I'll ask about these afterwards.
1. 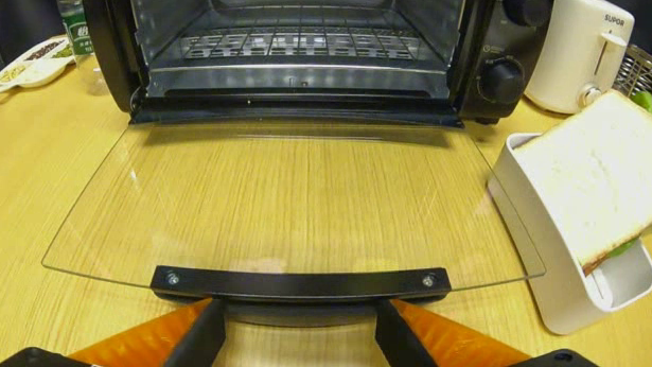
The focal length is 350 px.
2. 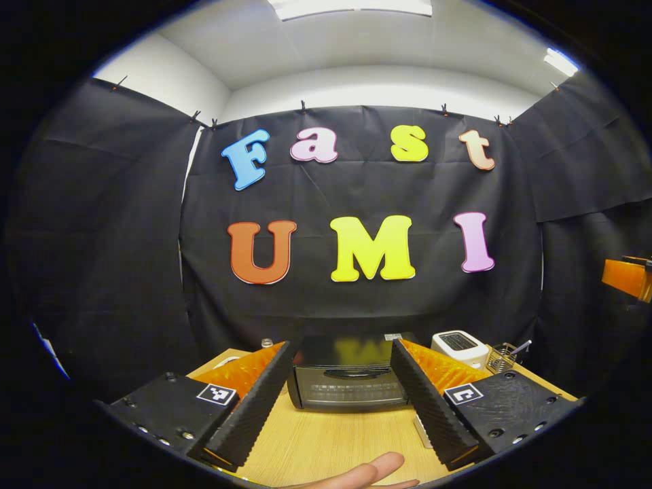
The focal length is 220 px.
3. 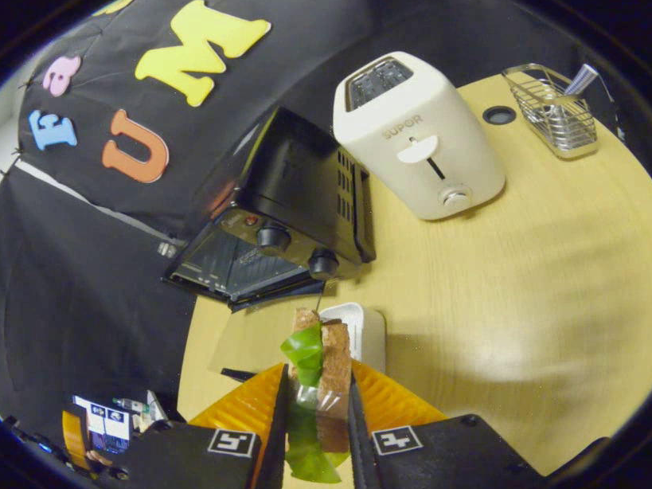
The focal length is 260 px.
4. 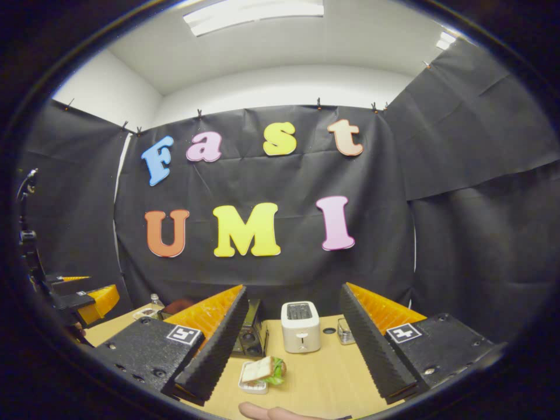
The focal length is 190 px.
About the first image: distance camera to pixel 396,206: 220 mm
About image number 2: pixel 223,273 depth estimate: 862 mm
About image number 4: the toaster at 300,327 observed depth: 457 mm
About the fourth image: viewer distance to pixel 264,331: 548 mm
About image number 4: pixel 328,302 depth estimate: 832 mm
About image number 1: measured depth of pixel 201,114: 244 mm
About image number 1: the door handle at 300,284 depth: 152 mm
